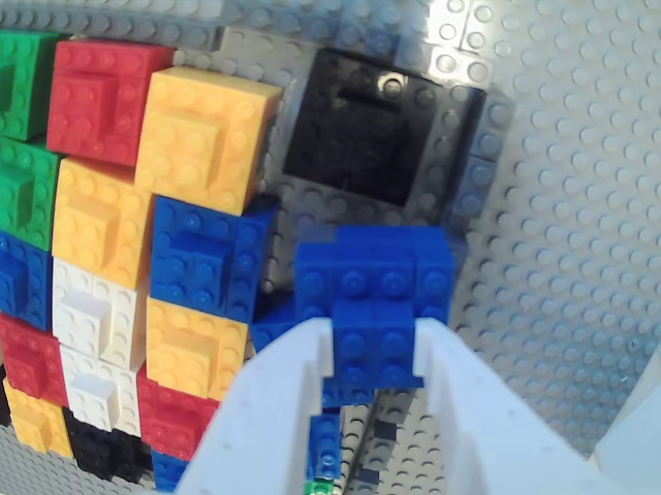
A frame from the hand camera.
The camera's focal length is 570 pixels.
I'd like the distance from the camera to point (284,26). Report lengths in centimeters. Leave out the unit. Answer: 13.5
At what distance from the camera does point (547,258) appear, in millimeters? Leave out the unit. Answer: 165
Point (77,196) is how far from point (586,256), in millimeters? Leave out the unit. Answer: 155
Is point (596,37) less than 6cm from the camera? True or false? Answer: false
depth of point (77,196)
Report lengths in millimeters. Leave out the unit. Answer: 142
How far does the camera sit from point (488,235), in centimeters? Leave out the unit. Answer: 16.6
